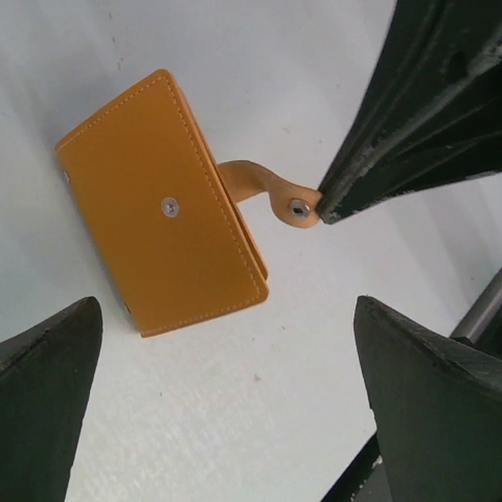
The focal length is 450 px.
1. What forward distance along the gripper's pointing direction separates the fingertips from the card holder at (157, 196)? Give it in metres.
0.061 m from the fingertips.
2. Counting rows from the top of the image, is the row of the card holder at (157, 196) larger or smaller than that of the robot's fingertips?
The row number is smaller for the card holder at (157, 196).
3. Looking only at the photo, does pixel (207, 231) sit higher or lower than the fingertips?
Pixel (207, 231) is higher in the photo.
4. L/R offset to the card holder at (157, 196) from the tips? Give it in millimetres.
30 mm left or so.
